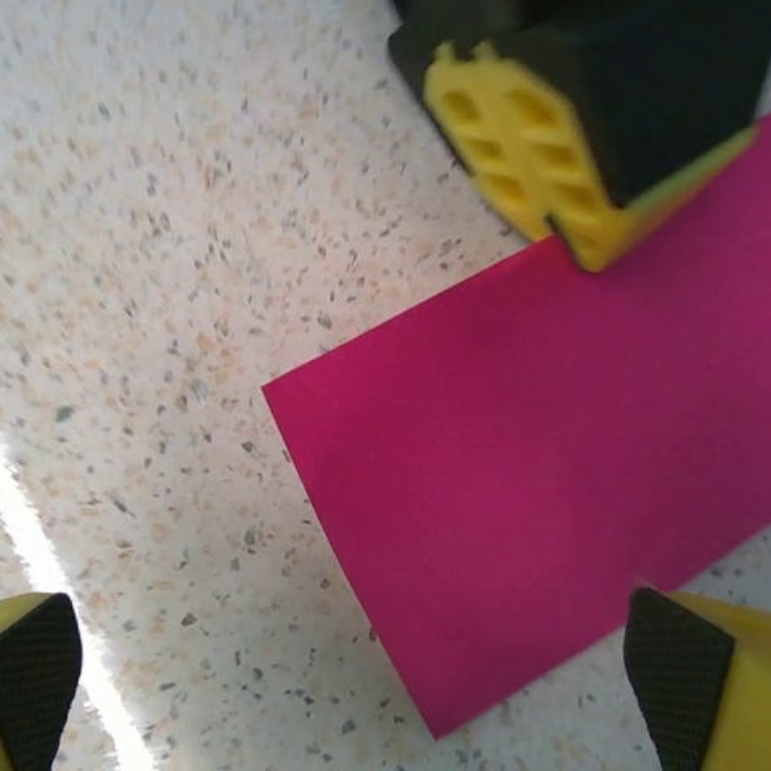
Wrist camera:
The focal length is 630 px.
Along the gripper's pointing direction, the rectangle seen at 583,498 lies ahead of the fingertips by 6.7 centimeters.
Horizontally, the rectangle seen at 583,498 is offset from the gripper to the right.
